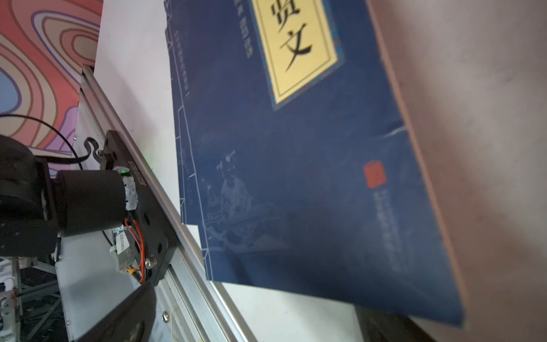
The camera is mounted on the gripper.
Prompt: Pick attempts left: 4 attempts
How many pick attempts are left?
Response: There are 4 attempts left.

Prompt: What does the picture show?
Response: A dark blue book with Chinese characters on its cover lies on a pale surface, next to a metal rail and black robot parts with wires.

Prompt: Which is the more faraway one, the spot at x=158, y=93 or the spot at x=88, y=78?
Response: spot at x=88, y=78

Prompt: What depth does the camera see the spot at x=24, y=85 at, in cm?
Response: 32.6

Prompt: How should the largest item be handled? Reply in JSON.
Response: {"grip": "gentle, on the spine or a closed edge", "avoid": "bending the cover or creasing the pages"}

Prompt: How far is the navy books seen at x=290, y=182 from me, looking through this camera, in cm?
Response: 9.5

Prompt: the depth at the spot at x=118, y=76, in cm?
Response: 27.1

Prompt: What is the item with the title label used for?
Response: It is a book, used for reading.

